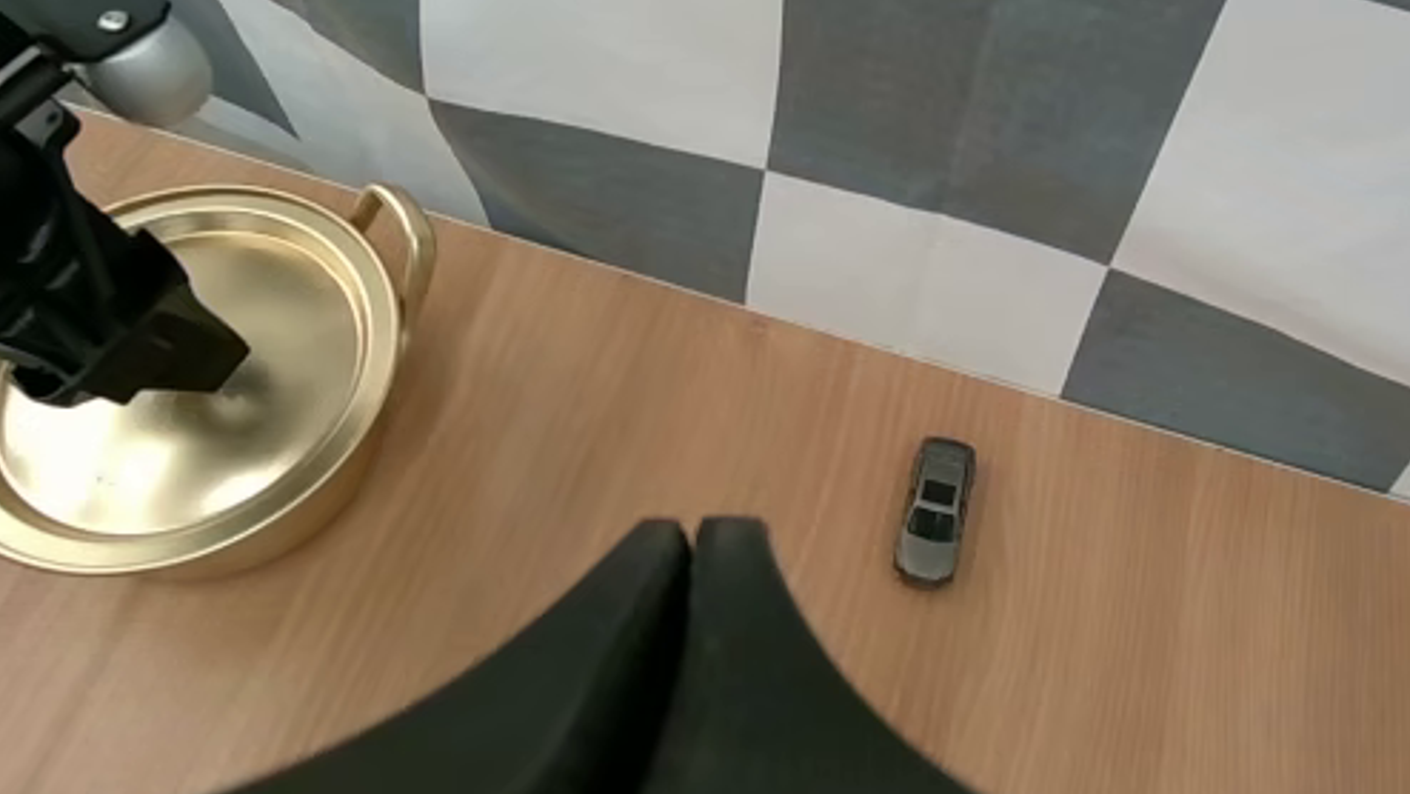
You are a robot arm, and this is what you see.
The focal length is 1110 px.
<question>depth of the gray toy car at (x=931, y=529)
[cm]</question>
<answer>46.2 centimetres.</answer>
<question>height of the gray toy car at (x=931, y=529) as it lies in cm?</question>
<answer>2.3 centimetres.</answer>
